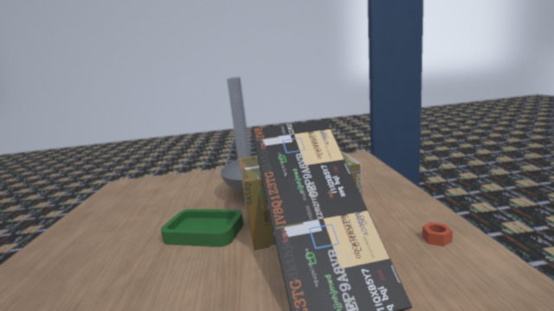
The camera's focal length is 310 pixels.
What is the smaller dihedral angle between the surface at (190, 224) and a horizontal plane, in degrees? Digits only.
0

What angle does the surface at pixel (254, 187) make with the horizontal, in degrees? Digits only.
90

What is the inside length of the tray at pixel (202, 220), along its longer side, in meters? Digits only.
0.08

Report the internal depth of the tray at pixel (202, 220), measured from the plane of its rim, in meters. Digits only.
0.01

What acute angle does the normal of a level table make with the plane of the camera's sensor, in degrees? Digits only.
15

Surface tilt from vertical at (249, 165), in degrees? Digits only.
90

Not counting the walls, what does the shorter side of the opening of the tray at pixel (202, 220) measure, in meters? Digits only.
0.05

